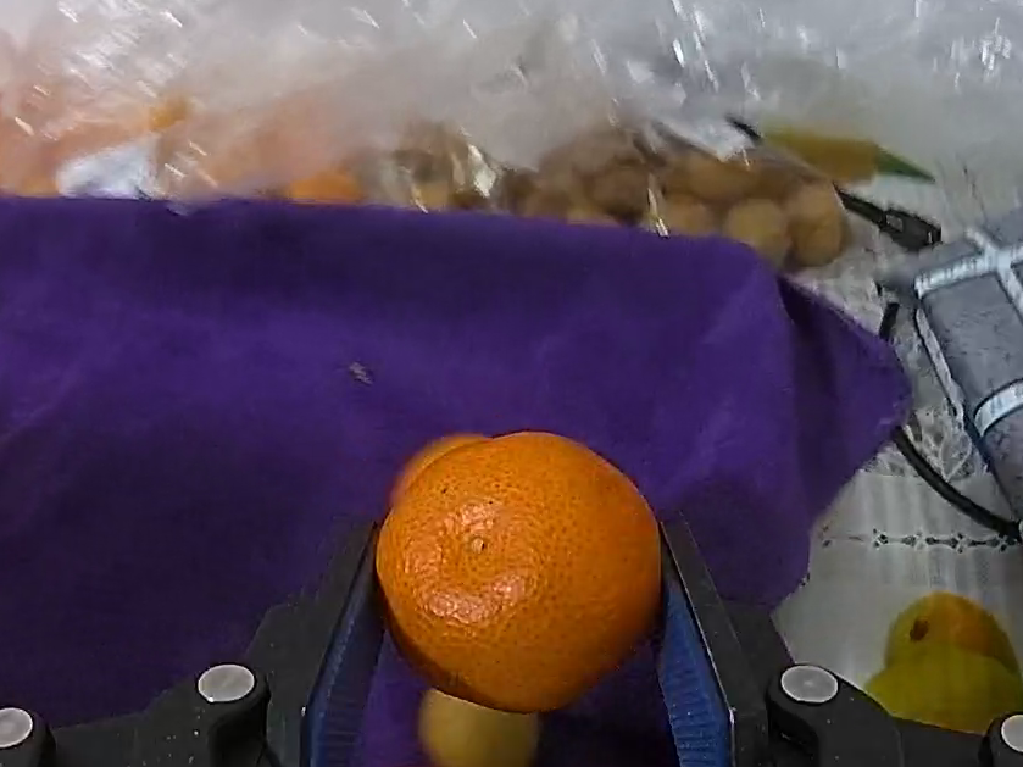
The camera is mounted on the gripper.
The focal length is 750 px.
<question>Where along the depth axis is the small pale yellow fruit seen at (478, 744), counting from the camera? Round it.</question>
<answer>0.13 meters</answer>
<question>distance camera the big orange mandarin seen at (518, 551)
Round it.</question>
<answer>0.09 meters</answer>
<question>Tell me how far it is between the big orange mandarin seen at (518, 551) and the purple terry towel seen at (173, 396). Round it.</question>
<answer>0.16 meters</answer>
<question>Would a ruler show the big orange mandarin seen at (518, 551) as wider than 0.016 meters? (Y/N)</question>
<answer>Y</answer>
